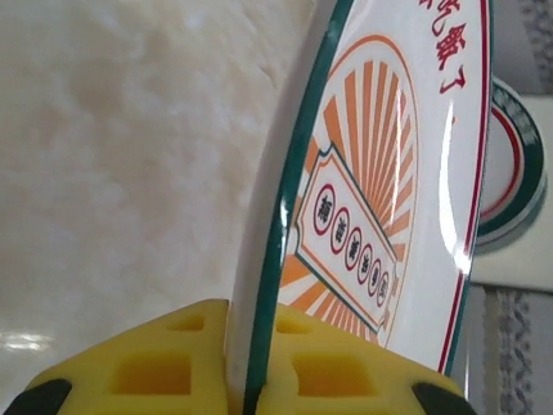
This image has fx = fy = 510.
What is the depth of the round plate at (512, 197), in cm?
51.4
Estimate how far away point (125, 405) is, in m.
0.059
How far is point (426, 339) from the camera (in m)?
0.207
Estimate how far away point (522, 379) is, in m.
0.785
